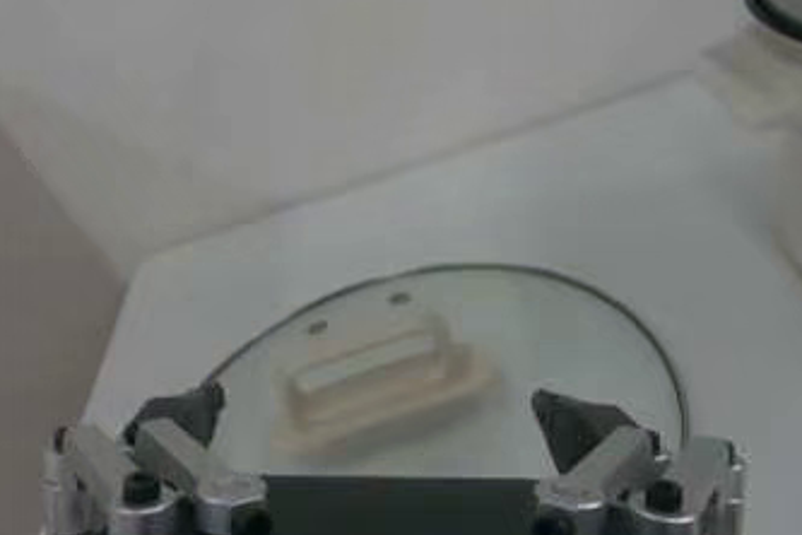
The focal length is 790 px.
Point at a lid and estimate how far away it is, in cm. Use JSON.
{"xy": [381, 389], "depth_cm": 38.9}
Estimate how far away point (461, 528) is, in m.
0.15
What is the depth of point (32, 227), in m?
0.69
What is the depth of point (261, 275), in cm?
59.2
